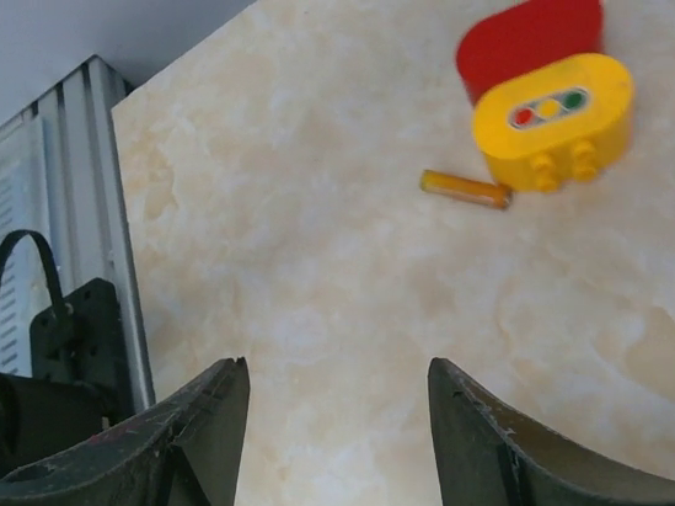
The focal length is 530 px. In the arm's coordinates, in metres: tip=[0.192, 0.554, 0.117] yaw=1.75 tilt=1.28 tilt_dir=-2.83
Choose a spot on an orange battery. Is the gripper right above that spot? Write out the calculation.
Orange battery: at (472, 191)
Going straight down, the gripper lands at: (427, 422)
Gap right in the picture ≈ 0.031 m
Gap up in the picture ≈ 0.100 m
Picture right, in the arm's axes = (cos(yaw), sin(yaw)) = (cos(1.75), sin(1.75)) = (-0.178, 0.984)
Picture up, in the arm's axes = (-sin(yaw), cos(yaw)) = (-0.984, -0.178)
Move = gap right * picture right + gap up * picture up = 0.031 * (-0.178, 0.984) + 0.100 * (-0.984, -0.178) = (-0.104, 0.013) m
Target = tip + move = (0.192, 0.554) + (-0.104, 0.013) = (0.088, 0.567) m
Length of the move = sqrt((-0.104)^2 + 0.013^2) = 0.105 m
Lined up (within 0.02 m)? 0.105 >= 0.02, so no
